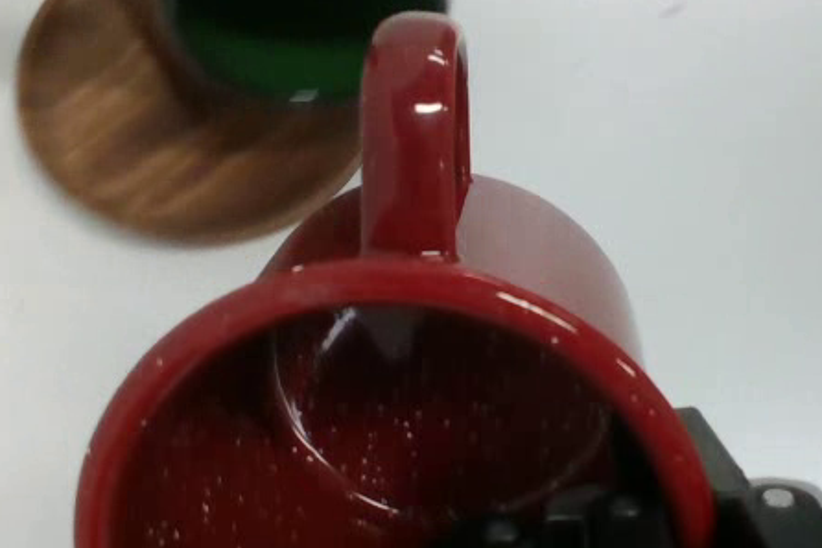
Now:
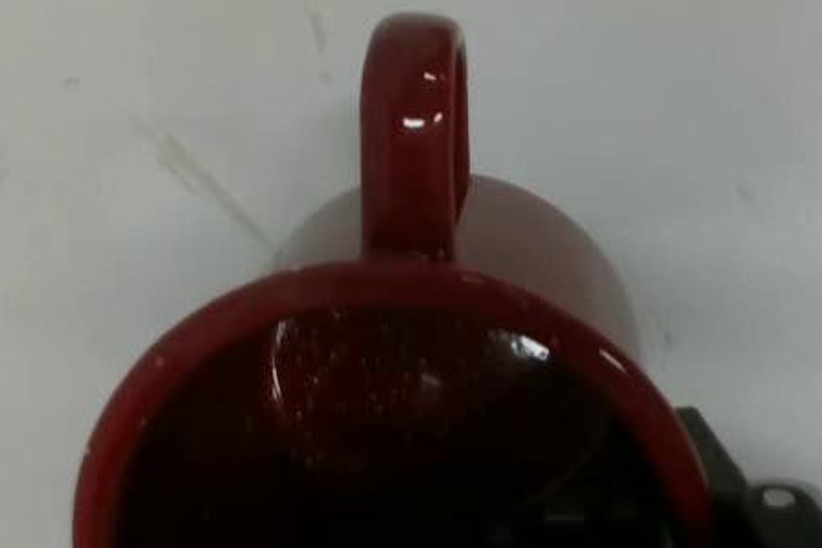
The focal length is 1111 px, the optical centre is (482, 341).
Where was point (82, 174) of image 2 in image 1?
out of view
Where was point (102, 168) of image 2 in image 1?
out of view
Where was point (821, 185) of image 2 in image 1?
out of view
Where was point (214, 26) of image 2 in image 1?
out of view
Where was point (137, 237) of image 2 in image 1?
out of view
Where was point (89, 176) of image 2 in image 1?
out of view
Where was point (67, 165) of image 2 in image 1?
out of view
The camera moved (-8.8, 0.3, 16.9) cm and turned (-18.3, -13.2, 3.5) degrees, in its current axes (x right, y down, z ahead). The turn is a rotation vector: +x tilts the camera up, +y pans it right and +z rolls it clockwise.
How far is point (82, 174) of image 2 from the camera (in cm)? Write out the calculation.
Match in image 1: out of view, so can't triangulate
Depth ≈ 28.8 cm
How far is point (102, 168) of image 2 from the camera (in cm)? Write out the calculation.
Match in image 1: out of view, so can't triangulate
Depth ≈ 28.7 cm
